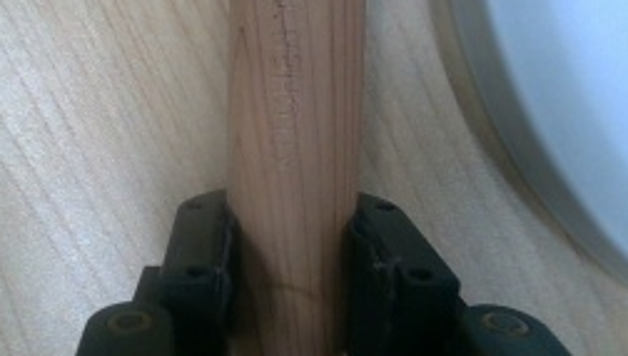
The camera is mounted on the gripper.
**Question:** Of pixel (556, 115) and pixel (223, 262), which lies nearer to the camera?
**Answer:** Pixel (223, 262)

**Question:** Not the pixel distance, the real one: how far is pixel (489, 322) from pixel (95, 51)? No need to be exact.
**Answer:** Around 87 millimetres

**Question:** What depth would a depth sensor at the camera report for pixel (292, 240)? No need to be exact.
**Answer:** Around 87 millimetres

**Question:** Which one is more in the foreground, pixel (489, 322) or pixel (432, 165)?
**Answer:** Pixel (489, 322)

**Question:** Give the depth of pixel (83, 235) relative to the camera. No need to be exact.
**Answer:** Around 109 millimetres

